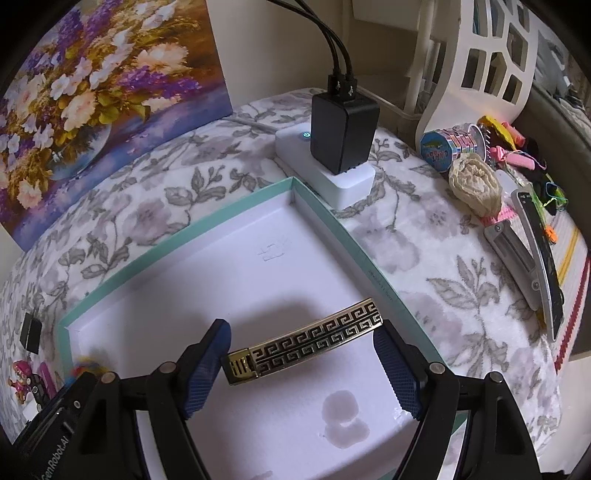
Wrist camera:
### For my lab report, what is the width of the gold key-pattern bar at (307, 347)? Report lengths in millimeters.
14 mm

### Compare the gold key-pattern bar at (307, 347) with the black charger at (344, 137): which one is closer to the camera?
the gold key-pattern bar

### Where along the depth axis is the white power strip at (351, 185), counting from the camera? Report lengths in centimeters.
18.5 cm

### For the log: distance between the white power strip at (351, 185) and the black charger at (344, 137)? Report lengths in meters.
0.047 m

